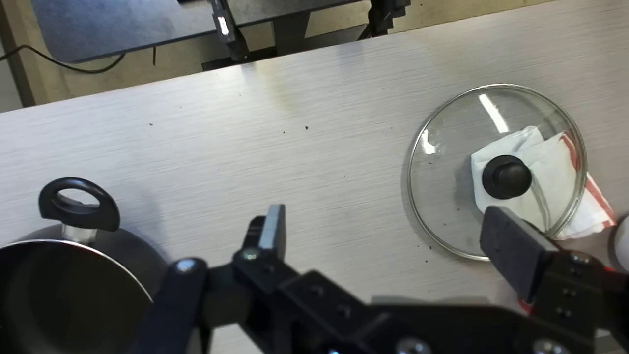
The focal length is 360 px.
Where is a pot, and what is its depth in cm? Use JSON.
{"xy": [69, 295], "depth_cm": 48.5}
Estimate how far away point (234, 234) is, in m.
0.52
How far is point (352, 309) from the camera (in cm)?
8.3
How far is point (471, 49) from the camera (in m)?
0.49
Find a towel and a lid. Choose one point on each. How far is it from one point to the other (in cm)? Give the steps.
Towel: at (587, 216), depth: about 53.0 cm
Lid: at (506, 177), depth: about 48.4 cm
Offset in the image plane: about 15.5 cm
Depth offset = 53.0 - 48.4 = 4.6 cm
Straight-line distance = sqrt(offset in the image plane^2 + depth offset^2) = sqrt(15.5^2 + 4.6^2) = 16.2 cm
